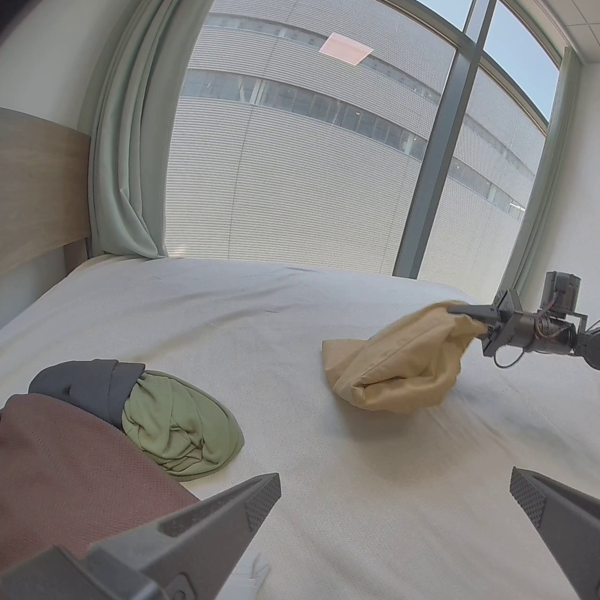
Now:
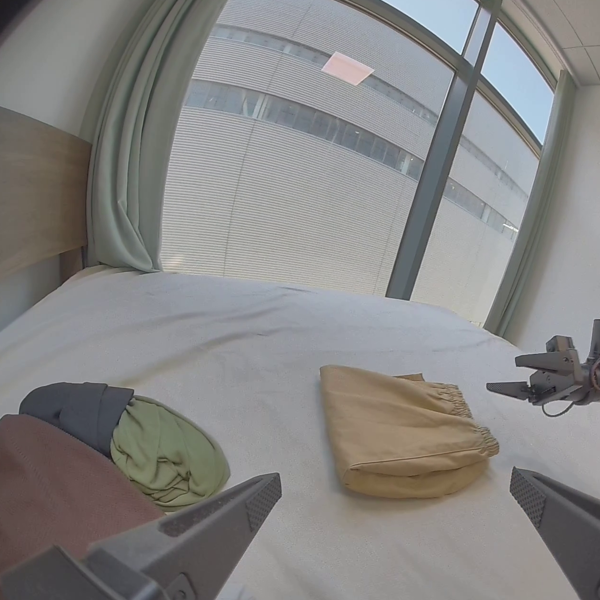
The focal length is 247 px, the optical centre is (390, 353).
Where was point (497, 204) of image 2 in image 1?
[503, 183]
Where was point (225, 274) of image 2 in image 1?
[230, 258]
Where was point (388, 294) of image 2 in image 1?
[395, 273]
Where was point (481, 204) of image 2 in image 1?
[487, 183]
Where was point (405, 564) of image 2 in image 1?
[422, 529]
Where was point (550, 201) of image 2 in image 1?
[556, 179]
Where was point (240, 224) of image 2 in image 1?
[244, 208]
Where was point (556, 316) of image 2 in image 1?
hidden
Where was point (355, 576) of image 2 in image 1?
[372, 541]
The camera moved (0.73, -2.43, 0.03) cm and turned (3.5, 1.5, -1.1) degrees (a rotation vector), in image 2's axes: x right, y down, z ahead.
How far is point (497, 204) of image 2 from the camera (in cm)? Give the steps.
Match in image 1: (503, 183)
Lens distortion: too large to triangulate
Depth by eye ≈ 160.4 cm
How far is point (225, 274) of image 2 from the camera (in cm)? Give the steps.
Match in image 1: (230, 258)
Lens distortion: too large to triangulate
Depth by eye ≈ 98.0 cm
